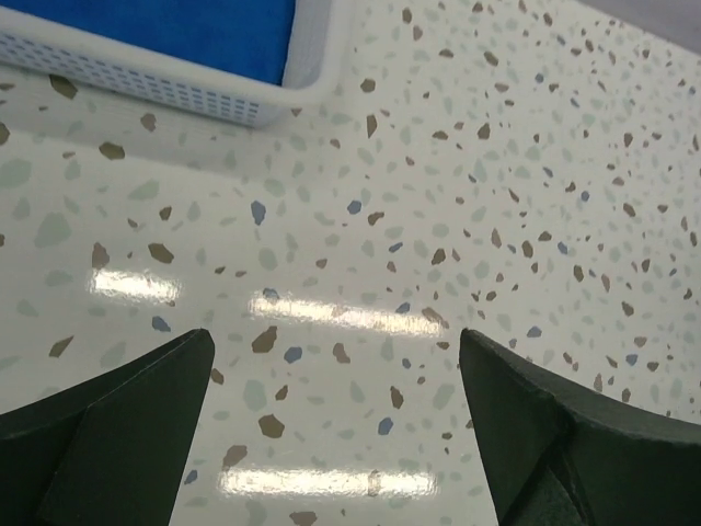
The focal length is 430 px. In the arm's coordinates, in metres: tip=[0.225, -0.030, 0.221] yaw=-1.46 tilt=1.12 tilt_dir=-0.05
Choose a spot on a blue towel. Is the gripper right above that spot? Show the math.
Blue towel: at (239, 37)
Where the gripper would land: (261, 360)
Offset right in the picture ~ -0.039 m
Offset up in the picture ~ 0.278 m
Picture right, in the arm's axes = (cos(yaw), sin(yaw)) = (cos(-1.46), sin(-1.46)) = (0.111, -0.994)
Picture up, in the arm's axes = (-sin(yaw), cos(yaw)) = (0.994, 0.111)
Move = offset right * picture right + offset up * picture up = -0.039 * (0.111, -0.994) + 0.278 * (0.994, 0.111) = (0.272, 0.070) m
New position = tip + move = (0.225, -0.030) + (0.272, 0.070) = (0.497, 0.040) m
Distance to move = sqrt(0.272**2 + 0.070**2) = 0.281 m
Lined up (within 0.02 m)? 0.281 >= 0.02, so no
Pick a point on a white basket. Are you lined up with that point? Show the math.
White basket: at (115, 65)
Where the gripper would land: (261, 360)
Offset right in the picture ~ -0.111 m
Offset up in the picture ~ 0.173 m
Picture right, in the arm's axes = (cos(yaw), sin(yaw)) = (cos(-1.46), sin(-1.46)) = (0.111, -0.994)
Picture up, in the arm's axes = (-sin(yaw), cos(yaw)) = (0.994, 0.111)
Move = offset right * picture right + offset up * picture up = -0.111 * (0.111, -0.994) + 0.173 * (0.994, 0.111) = (0.160, 0.130) m
New position = tip + move = (0.225, -0.030) + (0.160, 0.130) = (0.385, 0.100) m
Distance to move = sqrt(0.160**2 + 0.130**2) = 0.206 m
Lined up (within 0.02 m)? 0.206 >= 0.02, so no
